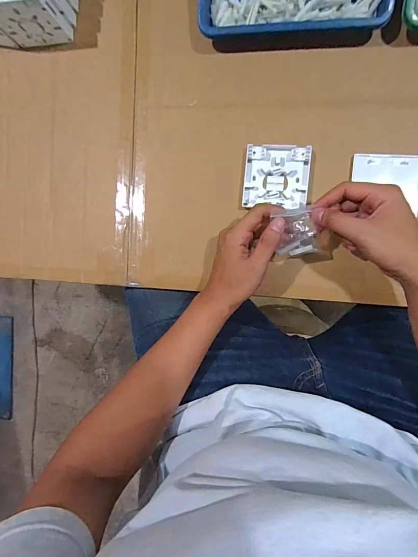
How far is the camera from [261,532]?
0.702ft

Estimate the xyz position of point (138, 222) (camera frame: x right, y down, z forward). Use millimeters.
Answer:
(-107, -86, 482)

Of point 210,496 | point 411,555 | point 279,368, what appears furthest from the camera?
point 279,368

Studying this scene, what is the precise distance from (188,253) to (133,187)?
13.2 centimetres

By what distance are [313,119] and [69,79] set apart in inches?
14.66

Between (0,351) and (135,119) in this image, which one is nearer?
(135,119)

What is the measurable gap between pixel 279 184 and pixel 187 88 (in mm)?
193

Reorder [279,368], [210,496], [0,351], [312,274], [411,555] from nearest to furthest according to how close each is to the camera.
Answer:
[411,555] < [210,496] < [279,368] < [312,274] < [0,351]

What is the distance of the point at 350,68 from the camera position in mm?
417

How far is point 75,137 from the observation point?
1.605 ft

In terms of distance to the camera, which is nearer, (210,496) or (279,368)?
(210,496)

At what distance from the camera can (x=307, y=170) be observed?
43.5 centimetres

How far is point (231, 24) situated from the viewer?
0.42 metres

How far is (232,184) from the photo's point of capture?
0.46 metres

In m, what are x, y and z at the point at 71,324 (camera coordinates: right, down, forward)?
(-0.565, 0.189, 1.294)

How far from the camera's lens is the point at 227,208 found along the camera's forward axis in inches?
18.17

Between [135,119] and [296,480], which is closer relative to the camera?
[296,480]

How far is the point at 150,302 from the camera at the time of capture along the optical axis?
0.50 m

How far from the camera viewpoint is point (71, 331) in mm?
1297

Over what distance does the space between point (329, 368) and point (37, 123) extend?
0.56 m

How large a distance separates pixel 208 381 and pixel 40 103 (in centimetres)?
49.7

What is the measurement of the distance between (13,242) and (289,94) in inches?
18.57

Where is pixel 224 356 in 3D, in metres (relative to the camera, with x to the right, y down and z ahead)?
(0.021, 0.105, 0.432)
